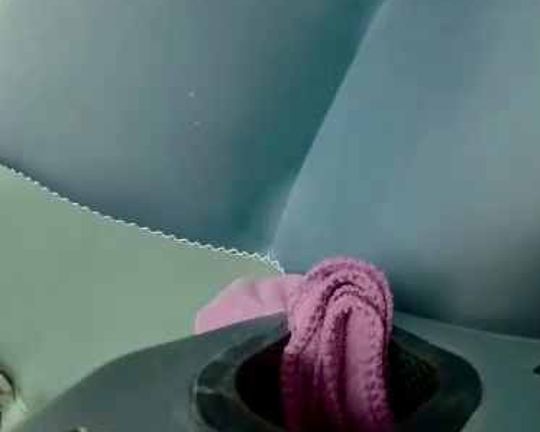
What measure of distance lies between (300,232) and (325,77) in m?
0.147

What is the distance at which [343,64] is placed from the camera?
0.176m

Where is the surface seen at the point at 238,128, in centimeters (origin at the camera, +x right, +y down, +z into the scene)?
(-2.9, -7.4, 18.1)

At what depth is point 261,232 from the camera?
0.213 m

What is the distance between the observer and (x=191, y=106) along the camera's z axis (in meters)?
0.169

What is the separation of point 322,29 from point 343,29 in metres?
0.025

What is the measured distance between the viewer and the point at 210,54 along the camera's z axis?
0.520 ft

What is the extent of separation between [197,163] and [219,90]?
0.063 metres

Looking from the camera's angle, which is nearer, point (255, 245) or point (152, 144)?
point (152, 144)

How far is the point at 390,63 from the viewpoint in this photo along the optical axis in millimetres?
140

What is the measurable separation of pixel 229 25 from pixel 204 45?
0.028m

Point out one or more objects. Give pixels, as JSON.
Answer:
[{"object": "cloth", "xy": [338, 331]}, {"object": "chair", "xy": [514, 121]}]

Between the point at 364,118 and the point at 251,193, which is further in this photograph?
the point at 251,193

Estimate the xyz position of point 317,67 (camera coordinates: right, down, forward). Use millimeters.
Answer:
(38, -138, 174)

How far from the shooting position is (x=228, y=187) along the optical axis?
19.5 cm

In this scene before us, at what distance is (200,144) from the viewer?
0.180 m

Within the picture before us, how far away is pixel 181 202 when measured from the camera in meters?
0.193
